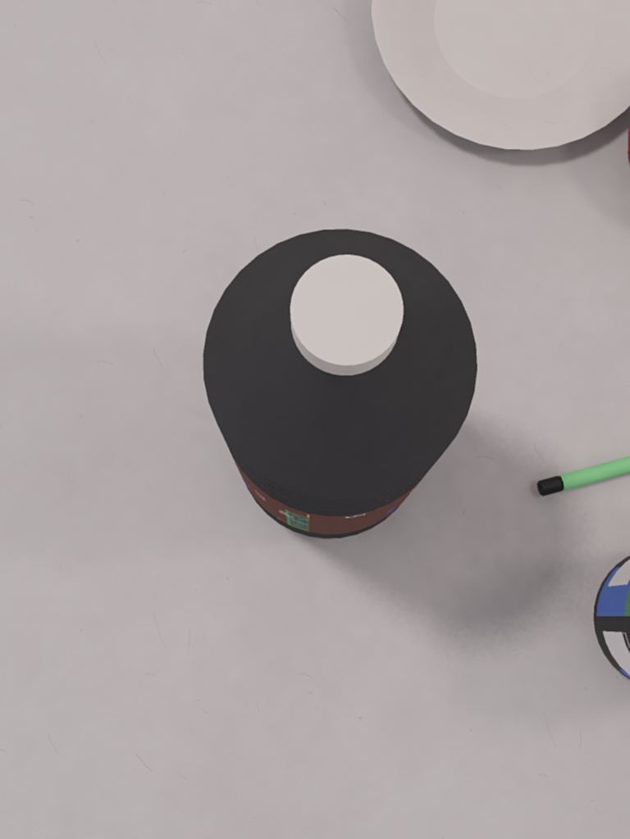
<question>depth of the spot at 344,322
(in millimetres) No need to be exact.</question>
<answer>377mm</answer>
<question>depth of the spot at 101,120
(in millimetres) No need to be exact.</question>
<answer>708mm</answer>
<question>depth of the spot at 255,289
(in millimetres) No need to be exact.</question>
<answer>436mm</answer>
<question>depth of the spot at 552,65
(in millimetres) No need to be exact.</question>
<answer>708mm</answer>
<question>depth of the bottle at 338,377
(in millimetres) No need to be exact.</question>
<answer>394mm</answer>
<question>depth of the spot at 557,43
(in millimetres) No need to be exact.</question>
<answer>710mm</answer>
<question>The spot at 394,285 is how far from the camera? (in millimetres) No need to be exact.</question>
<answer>379mm</answer>
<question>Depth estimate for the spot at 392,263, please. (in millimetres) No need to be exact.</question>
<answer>433mm</answer>
